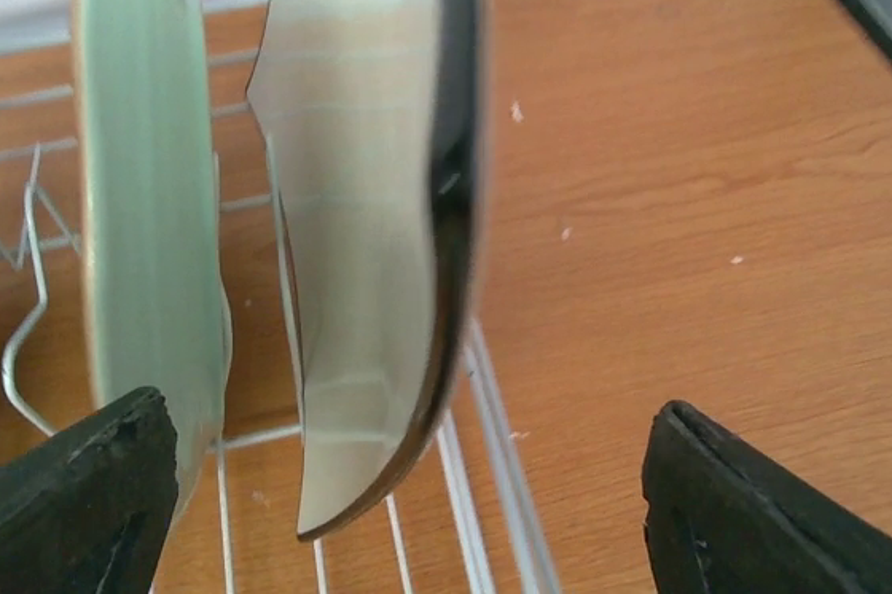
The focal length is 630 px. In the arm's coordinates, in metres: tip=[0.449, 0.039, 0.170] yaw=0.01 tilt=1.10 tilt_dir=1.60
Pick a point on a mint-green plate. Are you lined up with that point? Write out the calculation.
Mint-green plate: at (144, 212)
Where the gripper would land if it went straight down: (442, 551)
Gap right in the image ≈ -0.050 m
Gap up in the image ≈ 0.036 m
Image right, in the arm's axes = (cos(yaw), sin(yaw)) = (cos(0.01), sin(0.01)) = (1.000, 0.010)
Image up, in the arm's axes = (-sin(yaw), cos(yaw)) = (-0.010, 1.000)
Move = gap right × image right + gap up × image up = -0.050 × (1.000, 0.010) + 0.036 × (-0.010, 1.000) = (-0.050, 0.035) m
Target = tip + move = (0.449, 0.039) + (-0.050, 0.035) = (0.399, 0.074) m
Length of the move = √((-0.050)² + 0.035²) = 0.061 m
Lined up (within 0.02 m)? 0.061 ≥ 0.02, so no
